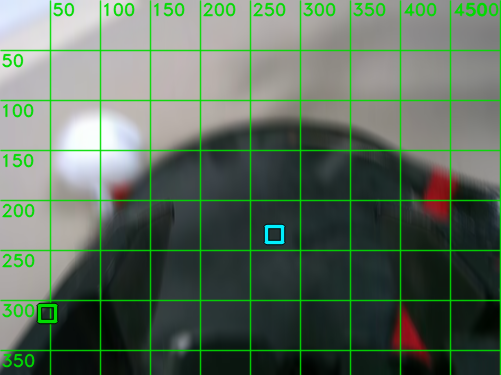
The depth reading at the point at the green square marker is 5.6 cm.
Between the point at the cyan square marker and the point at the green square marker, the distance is 13.4 cm.
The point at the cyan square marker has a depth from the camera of 18.0 cm.
